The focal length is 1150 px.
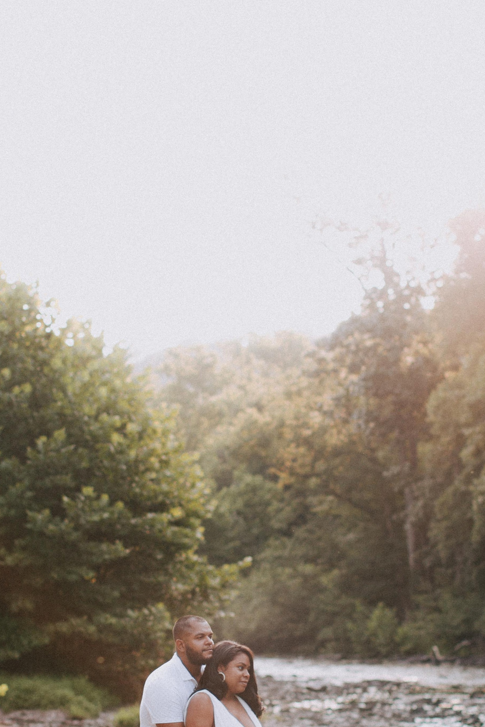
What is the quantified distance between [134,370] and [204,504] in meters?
5.85

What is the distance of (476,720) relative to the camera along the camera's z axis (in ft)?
74.0

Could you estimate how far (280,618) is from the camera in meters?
60.6

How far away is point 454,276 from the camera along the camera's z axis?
4897 centimetres

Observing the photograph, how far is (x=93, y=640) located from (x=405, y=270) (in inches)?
1384

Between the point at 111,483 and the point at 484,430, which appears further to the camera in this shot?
the point at 484,430

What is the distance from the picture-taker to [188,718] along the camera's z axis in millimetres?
6741

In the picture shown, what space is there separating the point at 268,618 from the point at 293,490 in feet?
39.2

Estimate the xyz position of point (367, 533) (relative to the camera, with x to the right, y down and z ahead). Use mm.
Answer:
(6342, 8622, 58405)

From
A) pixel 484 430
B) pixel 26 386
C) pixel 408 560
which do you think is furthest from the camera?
pixel 408 560

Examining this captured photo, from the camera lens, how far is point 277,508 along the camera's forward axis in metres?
70.5

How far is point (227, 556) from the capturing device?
248 ft

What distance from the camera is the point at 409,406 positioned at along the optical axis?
5450 cm

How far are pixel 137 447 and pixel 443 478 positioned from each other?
93.7 feet

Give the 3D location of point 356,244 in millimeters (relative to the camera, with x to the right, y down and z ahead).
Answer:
(5510, -5762, 56654)

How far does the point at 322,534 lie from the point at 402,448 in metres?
8.68

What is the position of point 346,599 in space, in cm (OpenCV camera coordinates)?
(520, 1182, 5731)

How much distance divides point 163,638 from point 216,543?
50.1 metres

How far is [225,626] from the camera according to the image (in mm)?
63837

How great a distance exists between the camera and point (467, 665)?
42.1 metres

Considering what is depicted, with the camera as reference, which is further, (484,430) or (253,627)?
(253,627)

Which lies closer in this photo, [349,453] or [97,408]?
[97,408]

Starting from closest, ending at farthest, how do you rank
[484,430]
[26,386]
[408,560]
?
[26,386] → [484,430] → [408,560]
